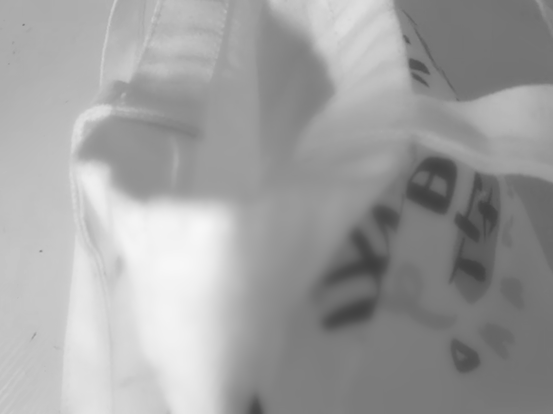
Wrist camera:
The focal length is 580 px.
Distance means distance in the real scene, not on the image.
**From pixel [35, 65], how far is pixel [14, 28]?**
The real-world distance between pixel [35, 65] and pixel [14, 28] is approximately 4.6 cm.

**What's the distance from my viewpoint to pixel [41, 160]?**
The distance from the camera to pixel [41, 160] is 38.1 cm.

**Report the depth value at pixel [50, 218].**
From where the picture was taken, pixel [50, 218] is about 36.5 cm away.

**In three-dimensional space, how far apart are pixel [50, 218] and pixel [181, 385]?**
Measured point to point, pixel [50, 218] and pixel [181, 385] are 31.1 cm apart.

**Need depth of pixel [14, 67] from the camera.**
In camera coordinates, pixel [14, 67] has a depth of 41.4 cm.

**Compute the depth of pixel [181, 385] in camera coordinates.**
Looking through the camera, pixel [181, 385] is about 8.4 cm away.

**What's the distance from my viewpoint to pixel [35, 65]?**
Pixel [35, 65] sits 41.1 cm from the camera.

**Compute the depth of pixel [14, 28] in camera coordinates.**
The scene depth at pixel [14, 28] is 42.8 cm.

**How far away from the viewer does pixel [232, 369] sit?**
The distance from the camera to pixel [232, 369] is 8.4 cm.

